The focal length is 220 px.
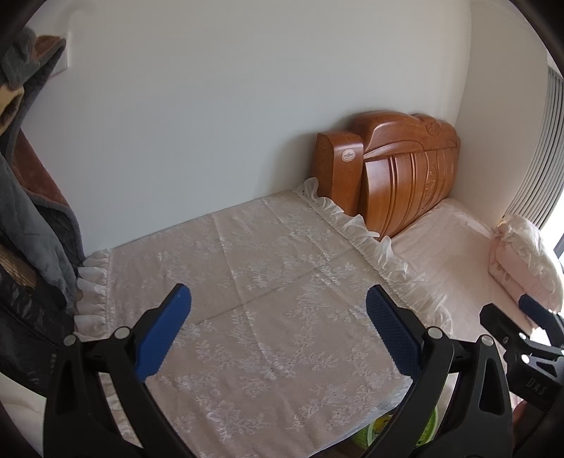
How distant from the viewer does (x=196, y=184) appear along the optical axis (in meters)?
0.513

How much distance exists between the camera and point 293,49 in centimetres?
41.4

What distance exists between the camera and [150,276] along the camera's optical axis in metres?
0.407

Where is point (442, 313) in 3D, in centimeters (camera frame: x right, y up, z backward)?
(36.1, -18.6, -35.0)

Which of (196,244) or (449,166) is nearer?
(196,244)

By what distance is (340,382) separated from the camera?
27.6 cm

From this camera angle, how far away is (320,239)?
51.7 cm

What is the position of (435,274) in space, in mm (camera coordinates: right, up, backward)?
(745, -213, -817)

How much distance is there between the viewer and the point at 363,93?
0.592 m

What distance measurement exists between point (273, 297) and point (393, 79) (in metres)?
0.877

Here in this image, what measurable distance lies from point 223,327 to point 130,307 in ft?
0.670

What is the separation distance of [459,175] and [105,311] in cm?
214.2

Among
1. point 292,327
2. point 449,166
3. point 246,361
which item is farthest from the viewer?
point 449,166

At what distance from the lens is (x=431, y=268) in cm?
84.0

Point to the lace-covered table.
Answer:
(247, 282)

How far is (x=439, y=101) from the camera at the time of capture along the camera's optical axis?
846 millimetres

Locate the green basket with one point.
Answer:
[374, 435]

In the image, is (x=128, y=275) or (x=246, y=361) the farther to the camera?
(x=128, y=275)

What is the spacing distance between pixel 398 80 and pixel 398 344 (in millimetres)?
962
